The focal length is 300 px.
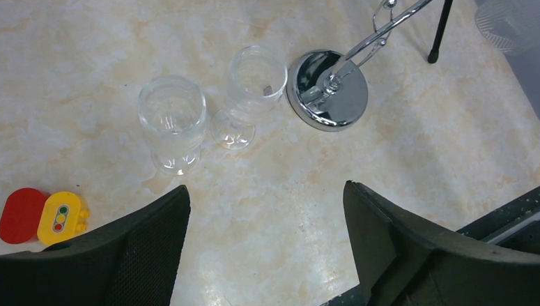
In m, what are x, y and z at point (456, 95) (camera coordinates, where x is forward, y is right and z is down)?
(0.603, 0.377, -0.116)

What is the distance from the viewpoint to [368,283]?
0.375 ft

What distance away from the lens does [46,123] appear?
399mm

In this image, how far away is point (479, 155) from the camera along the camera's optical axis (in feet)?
1.90

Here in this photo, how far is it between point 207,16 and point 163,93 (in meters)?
0.29

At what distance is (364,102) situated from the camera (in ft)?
1.69

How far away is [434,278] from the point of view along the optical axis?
6.9cm

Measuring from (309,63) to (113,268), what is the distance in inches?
18.76

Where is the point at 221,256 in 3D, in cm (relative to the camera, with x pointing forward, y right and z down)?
(41.5, -6.7, 14.2)

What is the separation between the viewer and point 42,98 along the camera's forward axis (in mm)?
405

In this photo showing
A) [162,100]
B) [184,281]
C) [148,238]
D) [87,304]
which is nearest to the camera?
[87,304]

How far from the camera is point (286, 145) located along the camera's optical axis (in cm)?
48.1

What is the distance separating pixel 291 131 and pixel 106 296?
429 mm

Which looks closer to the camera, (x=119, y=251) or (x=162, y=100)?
(x=119, y=251)

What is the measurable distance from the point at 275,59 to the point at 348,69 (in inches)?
9.69

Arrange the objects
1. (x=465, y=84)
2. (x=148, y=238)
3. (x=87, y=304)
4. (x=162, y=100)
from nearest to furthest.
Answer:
1. (x=87, y=304)
2. (x=148, y=238)
3. (x=162, y=100)
4. (x=465, y=84)

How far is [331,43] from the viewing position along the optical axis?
21.80 inches

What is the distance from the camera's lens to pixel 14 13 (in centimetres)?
42.4

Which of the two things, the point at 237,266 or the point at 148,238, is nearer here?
the point at 148,238

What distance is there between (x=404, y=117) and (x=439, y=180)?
0.13 metres

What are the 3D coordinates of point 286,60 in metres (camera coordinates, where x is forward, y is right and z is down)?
(0.520, 0.028, -0.160)

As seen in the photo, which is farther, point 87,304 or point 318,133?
point 318,133

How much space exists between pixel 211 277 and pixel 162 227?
0.33m
